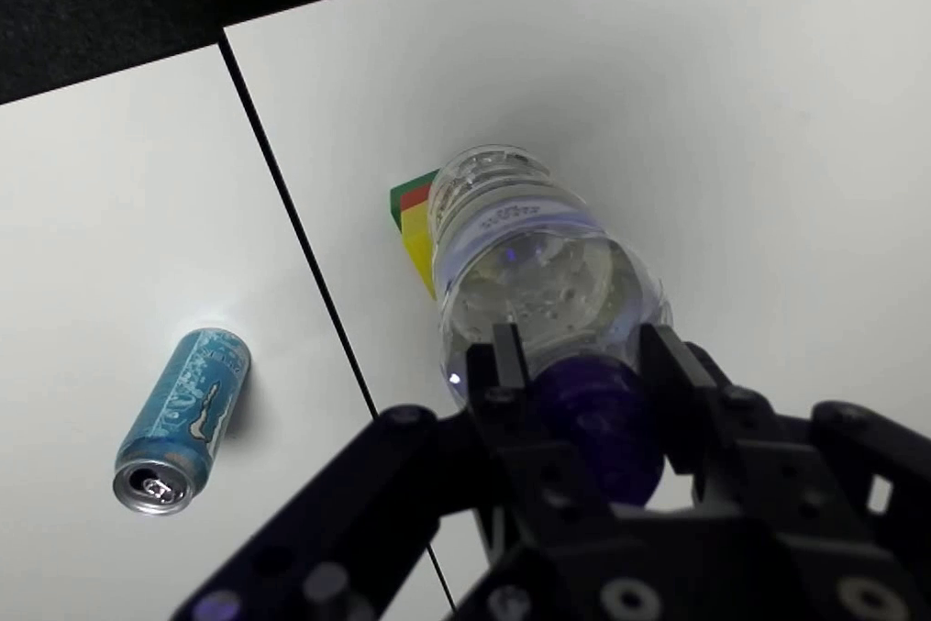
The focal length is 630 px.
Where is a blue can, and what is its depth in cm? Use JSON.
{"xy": [182, 419], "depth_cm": 46.2}
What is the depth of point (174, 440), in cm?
44.5
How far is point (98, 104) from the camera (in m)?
0.473
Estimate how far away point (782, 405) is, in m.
0.682
